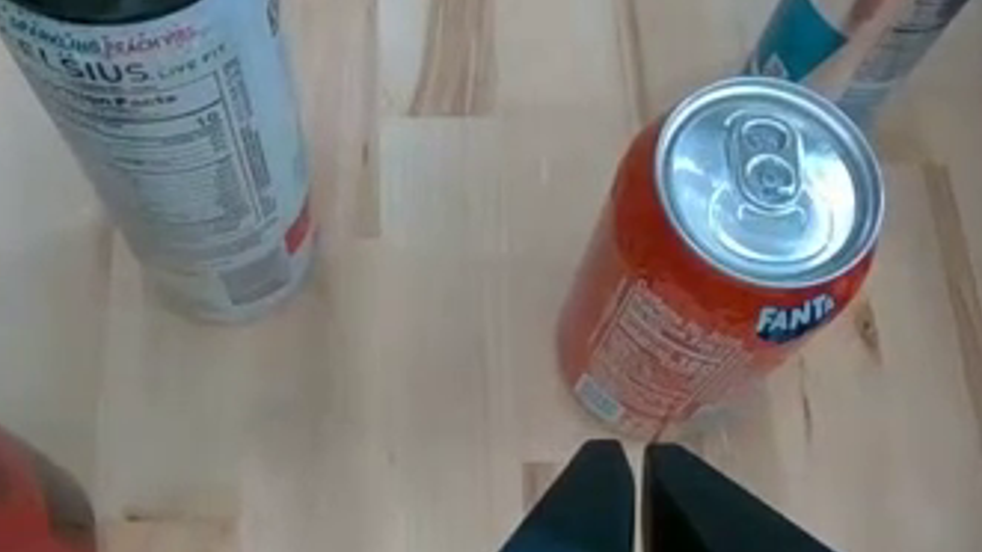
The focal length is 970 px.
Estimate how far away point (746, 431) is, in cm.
32.6
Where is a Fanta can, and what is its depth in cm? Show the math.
Pixel: (725, 247)
Edges: (626, 150), (788, 355)
Size in pixels = √((788 − 626)² + (355 − 150)²) = 261 px
Physical size ≈ 6.2 cm
Distance = focal length × physical size ÷ size in pixels = 970 × 6.2 ÷ 261 = 23.0 cm
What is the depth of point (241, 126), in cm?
21.7
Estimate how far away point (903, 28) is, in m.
0.302
